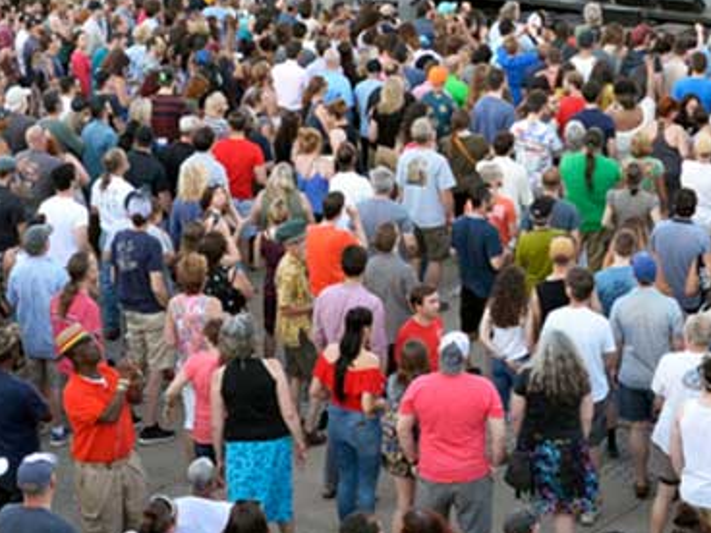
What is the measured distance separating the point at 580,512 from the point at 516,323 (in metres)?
1.03

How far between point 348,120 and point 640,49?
2475 mm

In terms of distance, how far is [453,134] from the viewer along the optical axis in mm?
12556

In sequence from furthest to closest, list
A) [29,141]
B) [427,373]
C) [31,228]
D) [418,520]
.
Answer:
[29,141], [31,228], [427,373], [418,520]

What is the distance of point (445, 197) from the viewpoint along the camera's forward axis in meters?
11.4

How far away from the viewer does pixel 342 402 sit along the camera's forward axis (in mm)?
8954

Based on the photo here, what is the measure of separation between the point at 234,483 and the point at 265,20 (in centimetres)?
984

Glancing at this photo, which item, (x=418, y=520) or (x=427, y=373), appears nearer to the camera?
(x=418, y=520)

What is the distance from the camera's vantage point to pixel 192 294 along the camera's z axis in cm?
967

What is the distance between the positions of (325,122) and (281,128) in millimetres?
663

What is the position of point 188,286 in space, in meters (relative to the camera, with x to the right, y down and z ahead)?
(-0.81, 0.10, 9.60)

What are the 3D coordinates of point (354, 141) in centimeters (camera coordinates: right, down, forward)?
(0, -89, 1381)

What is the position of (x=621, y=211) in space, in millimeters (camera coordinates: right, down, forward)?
(1465, -303, 10548)

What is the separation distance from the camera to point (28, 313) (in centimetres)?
1018

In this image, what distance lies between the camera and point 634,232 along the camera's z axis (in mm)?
9848

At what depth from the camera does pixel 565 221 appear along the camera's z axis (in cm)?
1045

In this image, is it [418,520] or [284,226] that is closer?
[418,520]

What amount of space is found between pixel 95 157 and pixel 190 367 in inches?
158

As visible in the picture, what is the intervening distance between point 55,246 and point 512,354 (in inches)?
115

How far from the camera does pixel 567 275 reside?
9025mm

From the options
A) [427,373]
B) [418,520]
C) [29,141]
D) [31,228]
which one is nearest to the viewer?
[418,520]

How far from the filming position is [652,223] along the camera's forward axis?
1065cm
